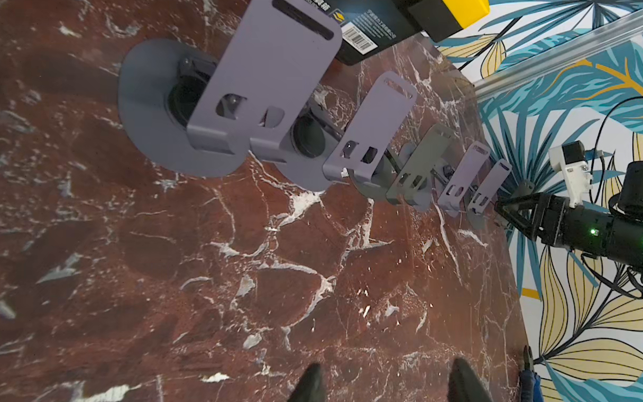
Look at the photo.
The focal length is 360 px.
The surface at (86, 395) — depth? 0.182 metres
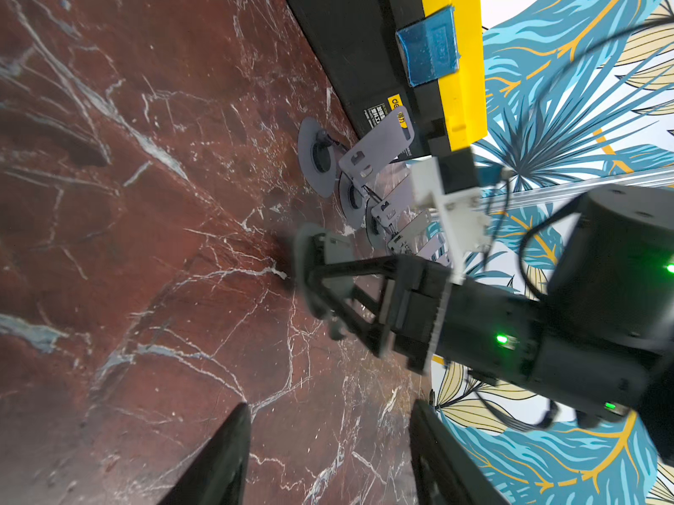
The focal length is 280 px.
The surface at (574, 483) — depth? 0.639 metres
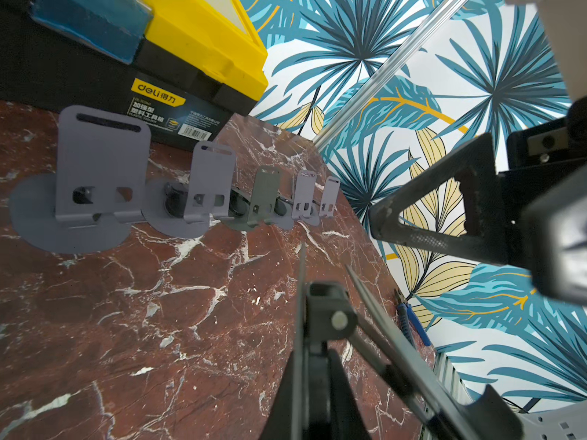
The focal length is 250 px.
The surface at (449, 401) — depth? 0.067 metres
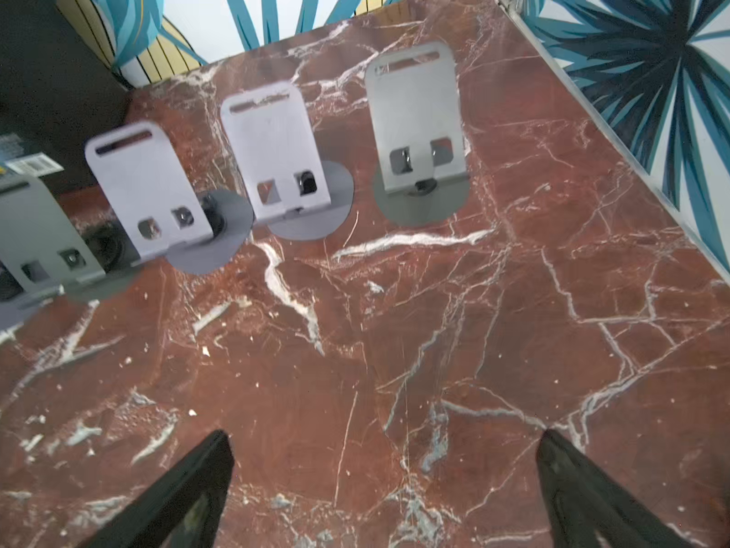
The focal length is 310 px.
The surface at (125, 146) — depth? 0.220 metres
